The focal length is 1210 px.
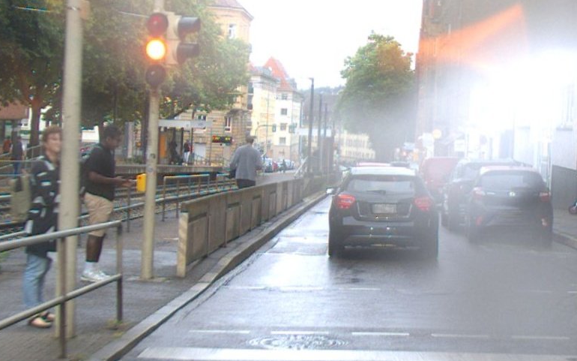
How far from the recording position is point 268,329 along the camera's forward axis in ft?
32.3

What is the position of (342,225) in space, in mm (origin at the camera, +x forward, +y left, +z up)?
(18510, -823, -652)

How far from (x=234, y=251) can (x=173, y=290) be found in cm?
403

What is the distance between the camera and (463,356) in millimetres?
8624

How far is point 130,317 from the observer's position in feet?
34.2

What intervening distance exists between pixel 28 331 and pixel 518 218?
15.7 meters

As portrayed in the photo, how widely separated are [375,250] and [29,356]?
40.4 feet

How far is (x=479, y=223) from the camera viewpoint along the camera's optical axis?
23.6 meters

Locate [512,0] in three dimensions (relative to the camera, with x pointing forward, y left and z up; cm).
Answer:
(5586, -1045, 804)

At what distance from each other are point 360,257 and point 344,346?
949cm

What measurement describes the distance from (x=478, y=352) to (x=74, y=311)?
10.3ft

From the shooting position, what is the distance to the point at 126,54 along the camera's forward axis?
58.0 meters

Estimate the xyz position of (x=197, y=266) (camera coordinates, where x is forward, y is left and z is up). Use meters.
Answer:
(14.96, 1.10, -1.00)

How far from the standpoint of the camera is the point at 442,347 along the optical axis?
8964 millimetres

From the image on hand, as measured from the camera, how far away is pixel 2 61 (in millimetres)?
55712

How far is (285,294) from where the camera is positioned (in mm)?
12778

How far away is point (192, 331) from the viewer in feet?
32.1
